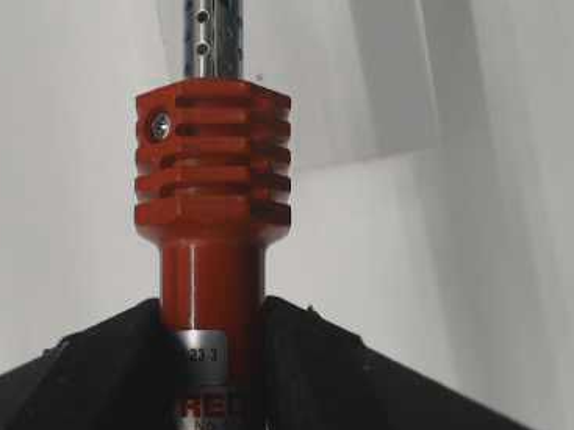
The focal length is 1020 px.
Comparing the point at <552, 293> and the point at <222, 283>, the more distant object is the point at <552, 293>.
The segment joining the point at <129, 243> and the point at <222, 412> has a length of 0.095 m.
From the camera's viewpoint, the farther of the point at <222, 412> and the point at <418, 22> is the point at <418, 22>.
